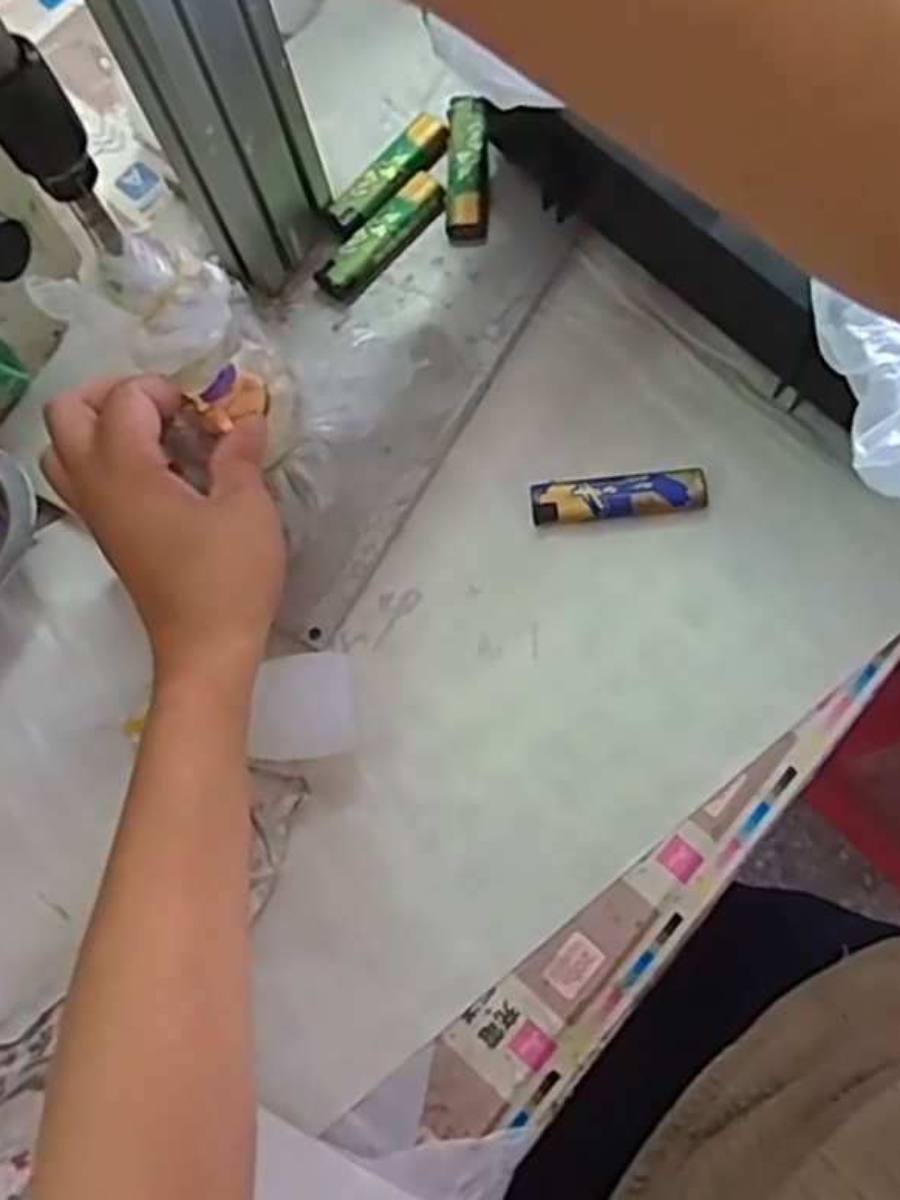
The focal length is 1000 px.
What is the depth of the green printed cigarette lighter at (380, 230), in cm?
51.0
